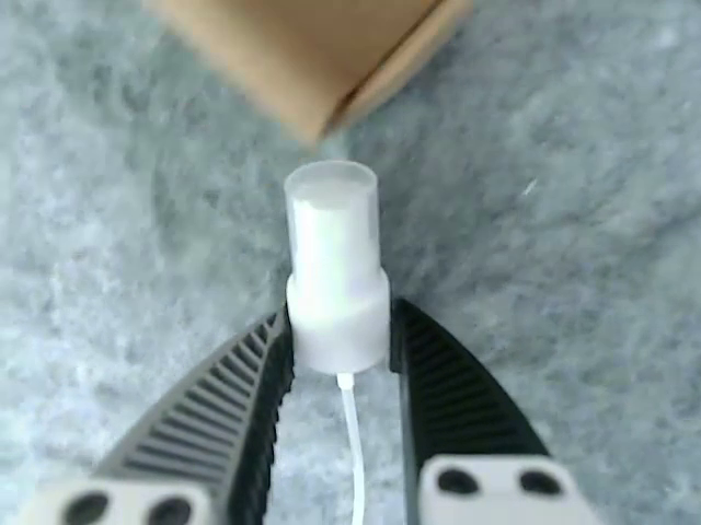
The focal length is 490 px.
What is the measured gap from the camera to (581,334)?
4.66 inches

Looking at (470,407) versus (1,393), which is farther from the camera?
(1,393)

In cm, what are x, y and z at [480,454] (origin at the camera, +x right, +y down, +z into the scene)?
(2.2, 3.2, 8.3)

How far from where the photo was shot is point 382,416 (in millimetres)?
127

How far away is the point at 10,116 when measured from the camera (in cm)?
11.2

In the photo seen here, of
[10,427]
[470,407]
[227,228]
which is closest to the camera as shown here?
[470,407]

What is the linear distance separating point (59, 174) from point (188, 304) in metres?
0.04

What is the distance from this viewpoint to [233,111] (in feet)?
0.35

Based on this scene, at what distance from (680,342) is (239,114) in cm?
11.4

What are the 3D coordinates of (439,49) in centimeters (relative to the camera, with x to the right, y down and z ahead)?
(1.8, -4.4, 10.2)

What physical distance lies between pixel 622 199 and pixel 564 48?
35 millimetres

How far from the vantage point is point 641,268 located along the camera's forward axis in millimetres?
113

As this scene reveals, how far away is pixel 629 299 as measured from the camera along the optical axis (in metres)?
0.12

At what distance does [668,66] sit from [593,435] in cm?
8.8

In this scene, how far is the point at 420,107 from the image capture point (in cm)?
10.5

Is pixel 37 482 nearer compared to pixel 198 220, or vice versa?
pixel 198 220

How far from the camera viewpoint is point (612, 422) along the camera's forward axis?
0.409 feet

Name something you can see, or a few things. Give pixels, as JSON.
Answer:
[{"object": "cardboard box", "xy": [319, 56]}]
